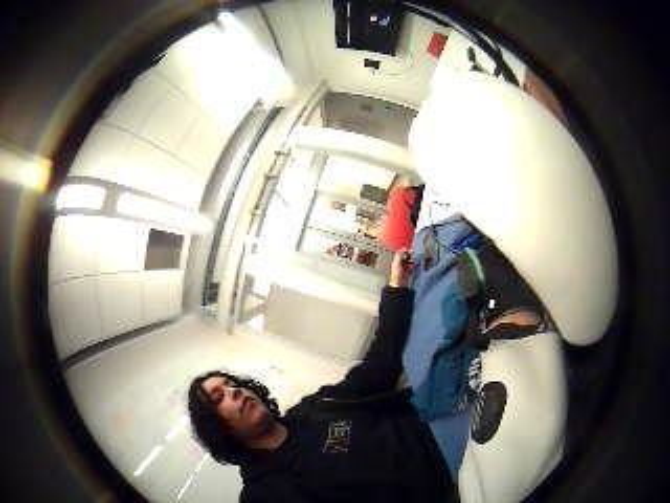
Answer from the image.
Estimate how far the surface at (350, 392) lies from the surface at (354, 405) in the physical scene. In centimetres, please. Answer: 6.6
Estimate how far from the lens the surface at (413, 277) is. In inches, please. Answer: 21.3
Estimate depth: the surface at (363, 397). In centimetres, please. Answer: 42.3
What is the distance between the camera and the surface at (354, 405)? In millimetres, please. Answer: 373
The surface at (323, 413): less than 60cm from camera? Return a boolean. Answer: true
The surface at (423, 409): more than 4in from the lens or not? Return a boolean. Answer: true
